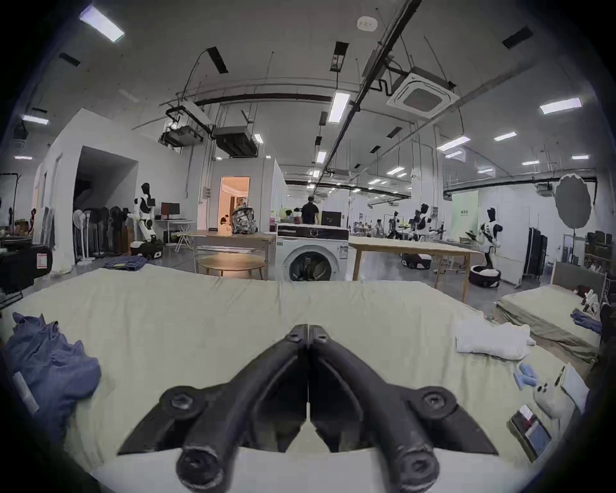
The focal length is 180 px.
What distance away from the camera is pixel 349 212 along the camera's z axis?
7.551 meters

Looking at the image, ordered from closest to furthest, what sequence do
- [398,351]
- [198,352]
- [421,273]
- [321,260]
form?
1. [198,352]
2. [398,351]
3. [321,260]
4. [421,273]

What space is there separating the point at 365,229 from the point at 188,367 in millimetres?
7672

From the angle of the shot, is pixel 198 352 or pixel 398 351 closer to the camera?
pixel 198 352

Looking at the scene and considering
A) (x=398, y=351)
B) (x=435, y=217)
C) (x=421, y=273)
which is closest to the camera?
(x=398, y=351)

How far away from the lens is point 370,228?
7390mm

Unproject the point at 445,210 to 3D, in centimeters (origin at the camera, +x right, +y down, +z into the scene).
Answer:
(518.0, -136.9, 550.3)

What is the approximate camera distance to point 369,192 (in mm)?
7379

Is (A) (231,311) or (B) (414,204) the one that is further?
(B) (414,204)

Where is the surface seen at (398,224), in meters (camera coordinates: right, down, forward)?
(3.441, -0.837, 6.373)

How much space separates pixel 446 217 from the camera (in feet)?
17.803

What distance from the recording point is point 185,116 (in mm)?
3675

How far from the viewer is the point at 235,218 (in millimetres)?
1626

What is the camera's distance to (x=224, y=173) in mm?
5903

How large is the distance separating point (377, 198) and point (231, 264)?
728.0 centimetres

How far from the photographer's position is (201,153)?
16.517 ft

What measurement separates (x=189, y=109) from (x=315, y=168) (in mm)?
5974

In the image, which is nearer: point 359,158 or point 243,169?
point 243,169

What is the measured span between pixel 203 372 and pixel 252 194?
6391 mm

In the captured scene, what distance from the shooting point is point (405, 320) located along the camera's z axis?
54.6cm

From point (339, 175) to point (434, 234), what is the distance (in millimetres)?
5079

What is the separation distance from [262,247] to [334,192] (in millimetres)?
6737

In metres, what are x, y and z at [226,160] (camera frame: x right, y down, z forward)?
(-2.984, -3.182, 5.844)
